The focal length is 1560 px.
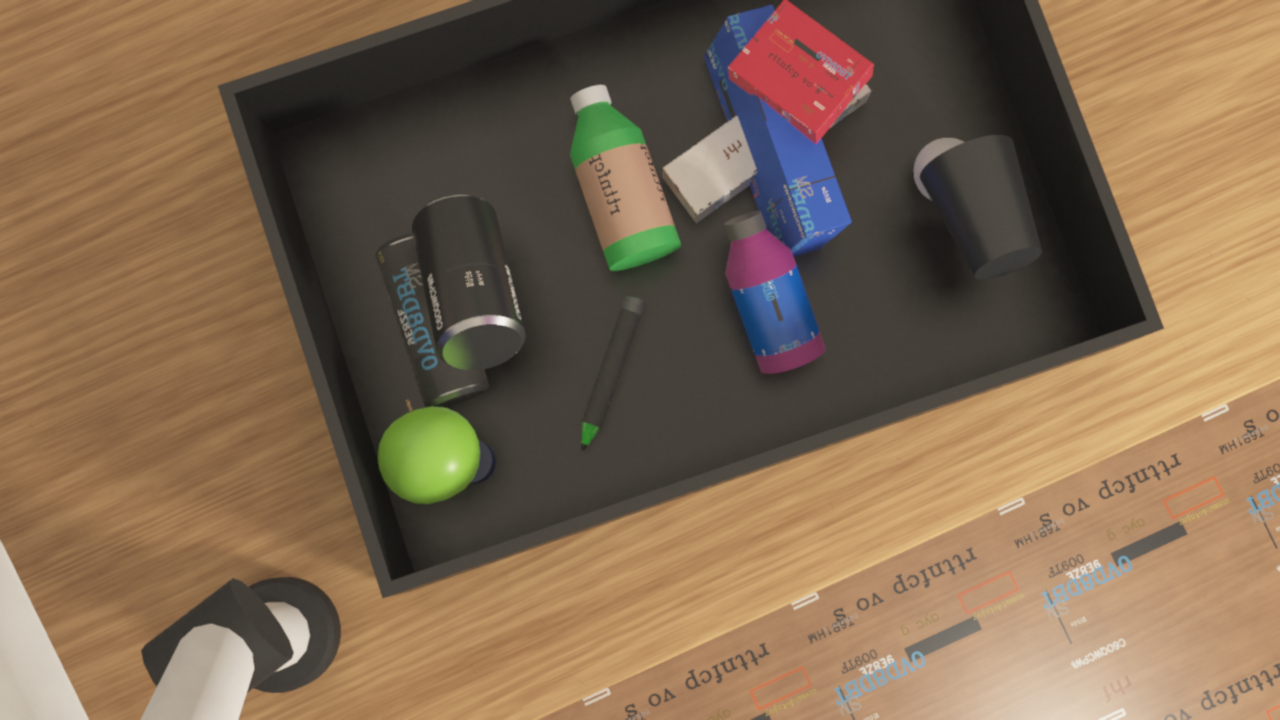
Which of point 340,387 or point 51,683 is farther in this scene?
point 340,387

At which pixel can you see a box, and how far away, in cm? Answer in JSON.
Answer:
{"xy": [778, 151], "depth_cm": 118.3}

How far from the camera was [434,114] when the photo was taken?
128.0 centimetres

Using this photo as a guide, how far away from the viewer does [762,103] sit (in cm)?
118.7

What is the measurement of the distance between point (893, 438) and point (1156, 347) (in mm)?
225

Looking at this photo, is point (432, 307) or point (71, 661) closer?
point (432, 307)

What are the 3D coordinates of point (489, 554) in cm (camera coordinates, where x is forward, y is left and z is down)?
(112.4, 10.8, 14.0)

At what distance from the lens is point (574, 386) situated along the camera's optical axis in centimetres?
125.5

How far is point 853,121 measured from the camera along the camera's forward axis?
50.25 inches

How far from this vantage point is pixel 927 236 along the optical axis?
1.266 m

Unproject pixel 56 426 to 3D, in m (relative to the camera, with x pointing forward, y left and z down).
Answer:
(1.257, 0.470, 0.054)

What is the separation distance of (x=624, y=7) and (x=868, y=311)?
1.038 ft

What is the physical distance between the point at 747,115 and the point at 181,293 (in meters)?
0.479

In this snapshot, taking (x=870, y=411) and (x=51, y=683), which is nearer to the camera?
(x=51, y=683)

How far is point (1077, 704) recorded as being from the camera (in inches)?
72.30

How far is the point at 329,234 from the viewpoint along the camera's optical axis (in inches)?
49.98

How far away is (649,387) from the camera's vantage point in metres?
1.254

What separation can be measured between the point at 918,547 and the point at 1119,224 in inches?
30.74
